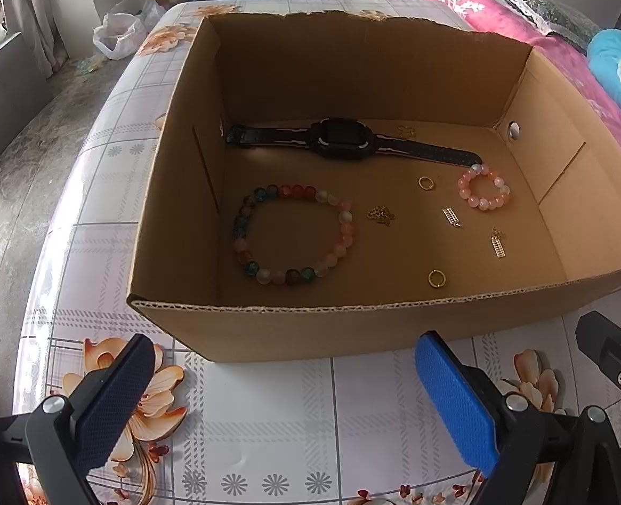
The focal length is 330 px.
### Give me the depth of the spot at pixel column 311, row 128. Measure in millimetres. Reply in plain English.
From where the picture was taken, the spot at pixel column 311, row 128 is about 264 millimetres away.

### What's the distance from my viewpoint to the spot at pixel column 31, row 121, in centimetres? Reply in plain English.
Seen from the camera, the spot at pixel column 31, row 121 lies at a depth of 95.9 centimetres.

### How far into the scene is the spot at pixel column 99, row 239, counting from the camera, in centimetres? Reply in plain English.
The spot at pixel column 99, row 239 sits 21.7 centimetres from the camera.

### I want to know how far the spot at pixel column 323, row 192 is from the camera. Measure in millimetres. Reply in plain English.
The estimated depth of the spot at pixel column 323, row 192 from the camera is 238 millimetres.

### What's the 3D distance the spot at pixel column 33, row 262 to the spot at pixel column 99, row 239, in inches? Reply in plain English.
The distance from the spot at pixel column 33, row 262 to the spot at pixel column 99, row 239 is 30.4 inches.

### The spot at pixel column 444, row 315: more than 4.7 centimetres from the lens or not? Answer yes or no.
yes

